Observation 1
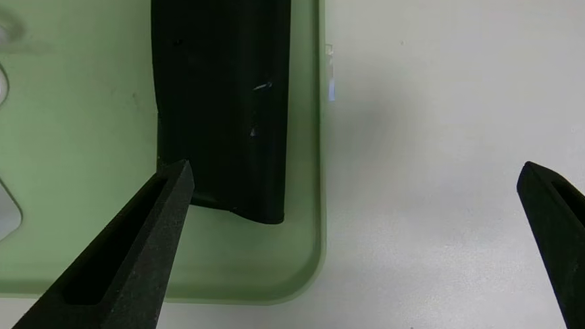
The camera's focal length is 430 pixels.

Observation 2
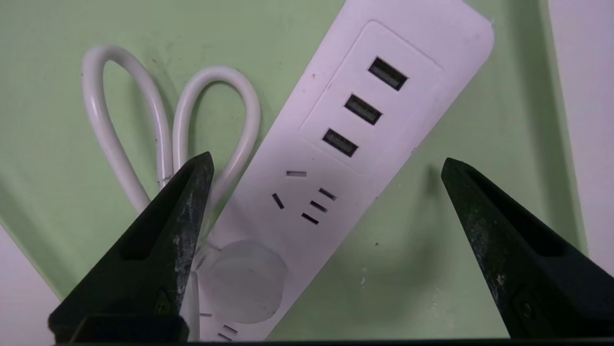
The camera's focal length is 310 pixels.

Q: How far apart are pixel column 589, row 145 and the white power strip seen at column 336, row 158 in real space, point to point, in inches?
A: 4.5
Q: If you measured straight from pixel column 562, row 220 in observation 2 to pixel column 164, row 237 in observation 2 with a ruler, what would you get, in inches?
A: 6.6
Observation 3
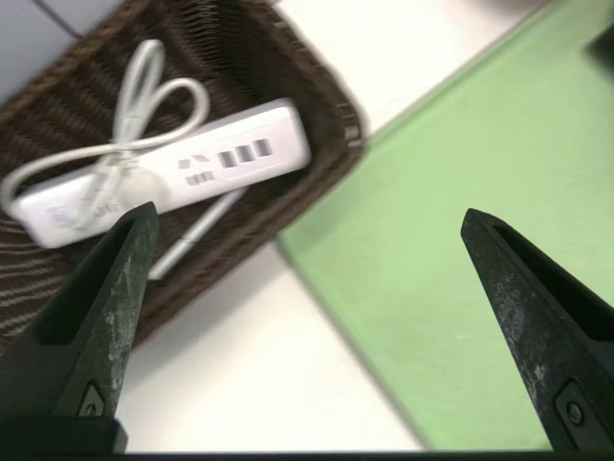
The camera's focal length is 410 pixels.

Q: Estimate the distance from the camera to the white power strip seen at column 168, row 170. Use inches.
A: 11.7
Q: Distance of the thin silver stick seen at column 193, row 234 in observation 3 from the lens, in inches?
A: 13.5
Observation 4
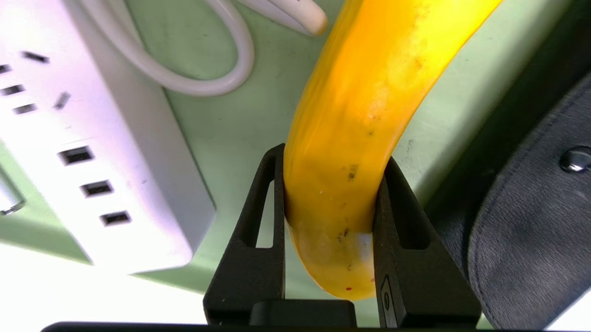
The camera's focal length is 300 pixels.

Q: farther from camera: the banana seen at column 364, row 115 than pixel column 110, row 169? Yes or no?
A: no
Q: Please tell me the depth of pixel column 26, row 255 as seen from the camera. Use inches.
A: 6.6
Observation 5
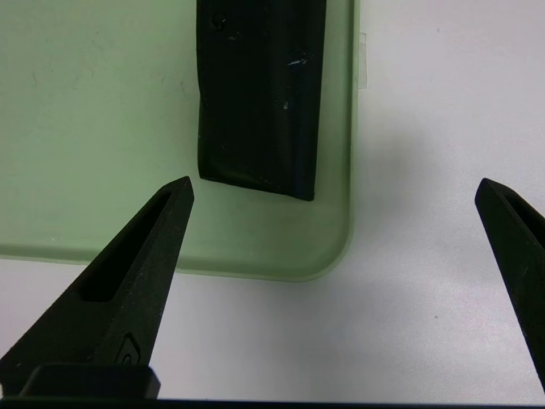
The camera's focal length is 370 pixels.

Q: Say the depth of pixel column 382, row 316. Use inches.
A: 8.3
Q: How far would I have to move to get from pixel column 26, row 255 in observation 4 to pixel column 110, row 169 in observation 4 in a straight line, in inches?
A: 4.7
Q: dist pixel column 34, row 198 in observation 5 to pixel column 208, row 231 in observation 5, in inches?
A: 5.3
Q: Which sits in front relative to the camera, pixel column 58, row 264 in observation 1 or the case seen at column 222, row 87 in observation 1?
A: case seen at column 222, row 87 in observation 1
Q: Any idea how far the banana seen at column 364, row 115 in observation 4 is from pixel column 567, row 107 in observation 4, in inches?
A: 2.8
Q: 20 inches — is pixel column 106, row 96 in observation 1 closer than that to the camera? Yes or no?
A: yes
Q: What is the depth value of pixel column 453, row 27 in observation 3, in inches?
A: 14.6
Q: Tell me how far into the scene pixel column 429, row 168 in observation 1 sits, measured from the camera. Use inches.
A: 8.9
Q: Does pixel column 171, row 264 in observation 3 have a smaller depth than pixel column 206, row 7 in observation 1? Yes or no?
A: no
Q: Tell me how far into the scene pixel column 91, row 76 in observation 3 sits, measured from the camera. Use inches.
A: 11.7
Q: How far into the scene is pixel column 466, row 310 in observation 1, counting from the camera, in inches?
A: 8.9
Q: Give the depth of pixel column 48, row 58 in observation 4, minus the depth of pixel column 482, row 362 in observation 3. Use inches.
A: -9.4
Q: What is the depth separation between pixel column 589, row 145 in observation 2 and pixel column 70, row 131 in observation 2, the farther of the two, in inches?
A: 1.0
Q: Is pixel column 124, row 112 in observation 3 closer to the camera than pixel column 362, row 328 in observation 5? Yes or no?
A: no
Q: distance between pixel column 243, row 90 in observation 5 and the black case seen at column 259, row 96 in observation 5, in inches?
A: 0.4
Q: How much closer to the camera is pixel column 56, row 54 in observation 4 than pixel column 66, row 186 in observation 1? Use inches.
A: 6.7
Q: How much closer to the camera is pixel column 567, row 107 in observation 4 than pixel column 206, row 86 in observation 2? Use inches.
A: 1.8
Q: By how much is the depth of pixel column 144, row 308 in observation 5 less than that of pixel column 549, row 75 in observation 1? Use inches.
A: 5.2
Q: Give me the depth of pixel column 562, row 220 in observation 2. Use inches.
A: 5.5
